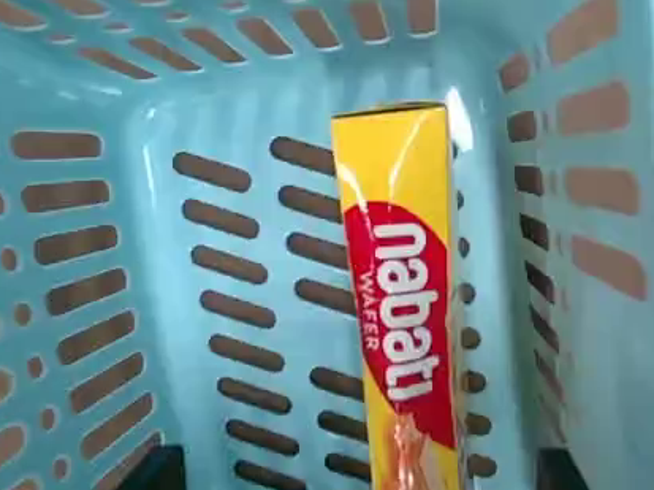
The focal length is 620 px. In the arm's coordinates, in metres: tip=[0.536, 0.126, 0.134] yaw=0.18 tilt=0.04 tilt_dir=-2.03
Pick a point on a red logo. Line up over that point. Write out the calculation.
Red logo: pixel (399, 259)
Where the gripper would land: (375, 402)
Offset right in the image ≈ 0.008 m
Offset up in the image ≈ 0.045 m
Image right, in the arm's axes = (cos(yaw), sin(yaw)) = (cos(0.18), sin(0.18)) = (0.984, 0.179)
Image up, in the arm's axes = (-sin(yaw), cos(yaw)) = (-0.179, 0.984)
Move = offset right × image right + offset up × image up = 0.008 × (0.984, 0.179) + 0.045 × (-0.179, 0.984) = (0.000, 0.046) m
Goal = tip + move = (0.536, 0.126) + (0.000, 0.046) = (0.536, 0.172) m
Length of the move = √(0.000² + 0.046²) = 0.046 m
Lined up before moving (within 0.02 m)? 0.046 ≥ 0.02, so no
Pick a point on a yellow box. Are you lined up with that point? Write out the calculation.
Yellow box: pixel (391, 151)
Where the gripper would land: (375, 402)
Offset right in the image ≈ 0.006 m
Offset up in the image ≈ 0.077 m
Image right, in the arm's axes = (cos(yaw), sin(yaw)) = (cos(0.18), sin(0.18)) = (0.984, 0.179)
Image up, in the arm's axes = (-sin(yaw), cos(yaw)) = (-0.179, 0.984)
Move = offset right × image right + offset up × image up = 0.006 × (0.984, 0.179) + 0.077 × (-0.179, 0.984) = (-0.008, 0.077) m
Goal = tip + move = (0.536, 0.126) + (-0.008, 0.077) = (0.528, 0.203) m
Length of the move = √((-0.008)² + 0.077²) = 0.077 m
Lined up (within 0.02 m)? 0.077 ≥ 0.02, so no
